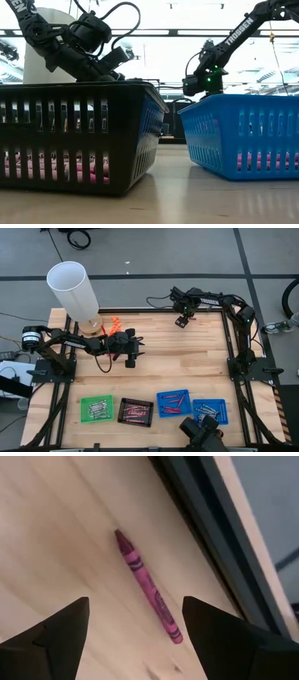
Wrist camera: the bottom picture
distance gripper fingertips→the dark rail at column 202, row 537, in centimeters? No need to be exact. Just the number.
6
